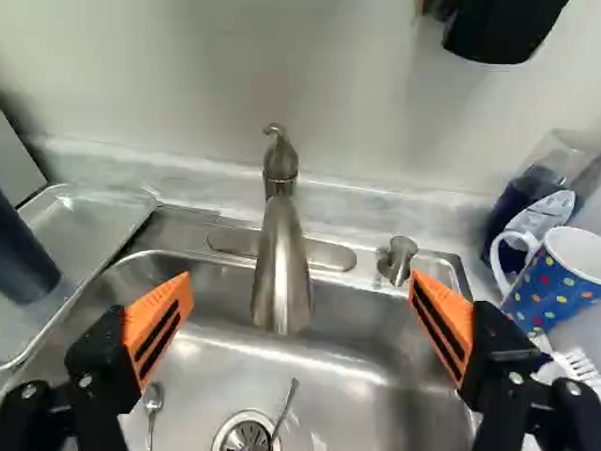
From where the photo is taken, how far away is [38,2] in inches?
14.61

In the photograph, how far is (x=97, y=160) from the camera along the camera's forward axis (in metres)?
0.528

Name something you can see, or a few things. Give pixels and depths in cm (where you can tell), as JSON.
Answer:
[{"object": "faucet", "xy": [283, 262]}, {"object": "clear container", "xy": [572, 164]}, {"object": "drain strainer", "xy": [247, 448], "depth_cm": 46.5}, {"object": "blue dotted mug", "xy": [567, 281], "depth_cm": 30.8}, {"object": "white brush", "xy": [577, 367], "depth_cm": 31.8}, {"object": "spoon", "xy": [154, 401], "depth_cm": 48.9}]

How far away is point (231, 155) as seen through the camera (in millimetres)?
501

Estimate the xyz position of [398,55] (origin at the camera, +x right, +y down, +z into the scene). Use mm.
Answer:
(127, -221, 353)

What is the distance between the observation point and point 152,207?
1.701ft

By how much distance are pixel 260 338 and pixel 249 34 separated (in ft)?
1.703

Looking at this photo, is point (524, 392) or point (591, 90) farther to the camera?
point (591, 90)

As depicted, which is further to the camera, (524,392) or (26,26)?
(26,26)

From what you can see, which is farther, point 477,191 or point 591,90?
point 477,191

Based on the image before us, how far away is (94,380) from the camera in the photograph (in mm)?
104

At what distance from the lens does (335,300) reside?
1.543ft

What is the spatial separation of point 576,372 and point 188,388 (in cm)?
57.0

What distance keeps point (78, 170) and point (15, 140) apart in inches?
4.09

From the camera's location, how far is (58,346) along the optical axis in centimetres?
37.6

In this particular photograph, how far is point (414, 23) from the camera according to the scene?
1.073ft

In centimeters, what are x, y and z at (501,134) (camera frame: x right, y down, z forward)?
(29.4, -13.4, 40.2)

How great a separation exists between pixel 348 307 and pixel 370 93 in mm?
337
